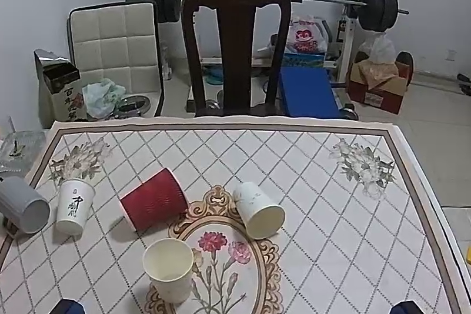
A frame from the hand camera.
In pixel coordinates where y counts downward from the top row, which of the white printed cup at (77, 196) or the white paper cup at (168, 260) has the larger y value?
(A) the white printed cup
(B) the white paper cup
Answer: (B)
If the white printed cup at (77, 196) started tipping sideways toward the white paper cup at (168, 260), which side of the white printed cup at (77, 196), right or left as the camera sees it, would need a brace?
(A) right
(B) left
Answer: (A)
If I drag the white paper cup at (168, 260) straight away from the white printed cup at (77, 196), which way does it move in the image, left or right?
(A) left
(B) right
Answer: (B)
